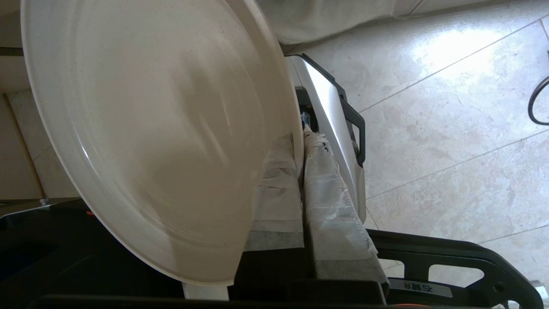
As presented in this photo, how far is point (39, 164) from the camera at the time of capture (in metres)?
1.679

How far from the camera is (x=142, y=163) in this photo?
193 mm

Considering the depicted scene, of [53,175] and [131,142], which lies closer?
[131,142]

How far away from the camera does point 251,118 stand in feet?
0.508

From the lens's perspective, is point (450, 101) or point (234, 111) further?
point (450, 101)

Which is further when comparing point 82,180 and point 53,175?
point 53,175

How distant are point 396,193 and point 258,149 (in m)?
1.064

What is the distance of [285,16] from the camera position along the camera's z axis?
597 millimetres

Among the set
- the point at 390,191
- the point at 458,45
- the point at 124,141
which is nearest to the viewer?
the point at 124,141

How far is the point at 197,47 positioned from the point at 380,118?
0.956 meters

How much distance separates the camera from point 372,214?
1149 mm

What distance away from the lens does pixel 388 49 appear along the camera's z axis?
92.9 centimetres

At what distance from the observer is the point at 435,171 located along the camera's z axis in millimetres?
1021

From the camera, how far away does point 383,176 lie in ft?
3.554

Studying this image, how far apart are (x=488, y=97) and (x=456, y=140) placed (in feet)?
0.535

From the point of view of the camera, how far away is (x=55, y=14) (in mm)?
153

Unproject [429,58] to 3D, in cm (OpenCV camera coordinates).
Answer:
(49.8, -31.6, 90.4)

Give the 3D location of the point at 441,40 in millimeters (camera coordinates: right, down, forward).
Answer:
(521, -362, 878)

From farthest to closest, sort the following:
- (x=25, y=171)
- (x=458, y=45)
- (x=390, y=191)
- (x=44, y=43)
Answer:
1. (x=25, y=171)
2. (x=390, y=191)
3. (x=458, y=45)
4. (x=44, y=43)

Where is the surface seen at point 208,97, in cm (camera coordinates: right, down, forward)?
(-4.1, -3.5, 16.8)

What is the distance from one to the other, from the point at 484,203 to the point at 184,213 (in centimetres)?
116.7

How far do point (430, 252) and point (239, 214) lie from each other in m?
0.138

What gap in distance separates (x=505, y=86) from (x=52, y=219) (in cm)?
116.6
